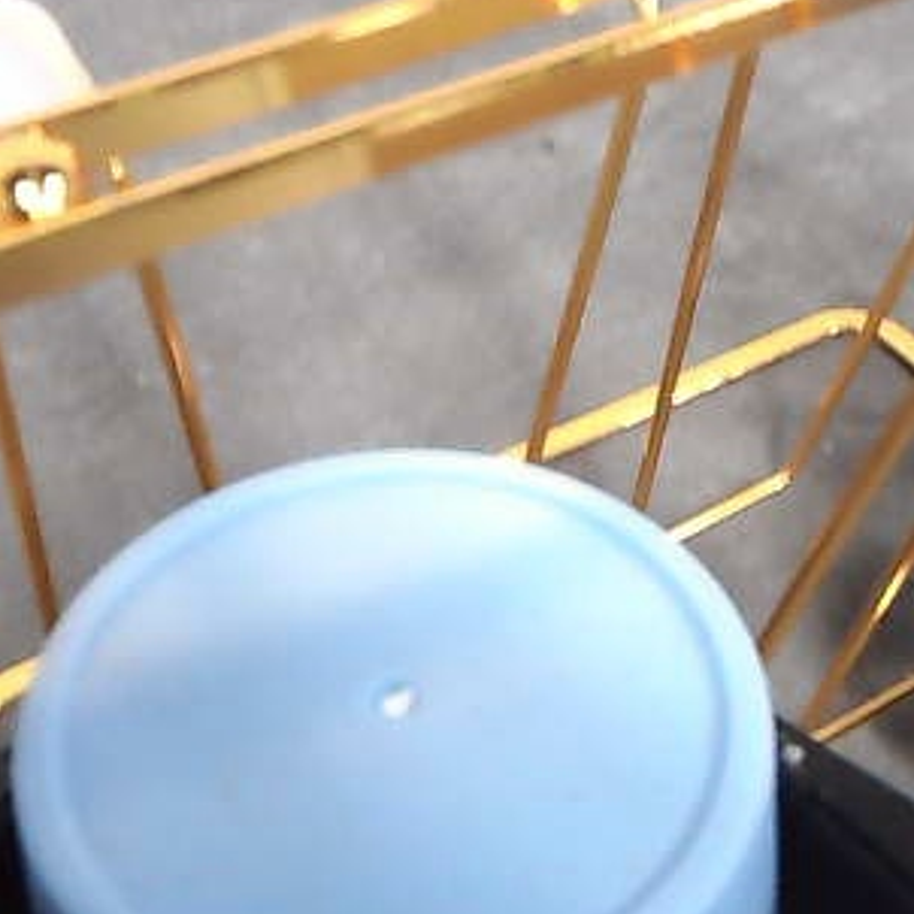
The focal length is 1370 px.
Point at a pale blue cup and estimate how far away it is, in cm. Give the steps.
Position in the image: (394, 752)
Edge pixels: (22, 832), (773, 832)
Size in the image = 773 − 22 = 751 px
Actual size ≈ 5.3 cm
Depth = focal length × actual size ÷ size in the image = 1370 × 5.3 ÷ 751 = 9.7 cm
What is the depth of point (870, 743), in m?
0.266
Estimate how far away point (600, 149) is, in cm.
36.6
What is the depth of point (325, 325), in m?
0.324
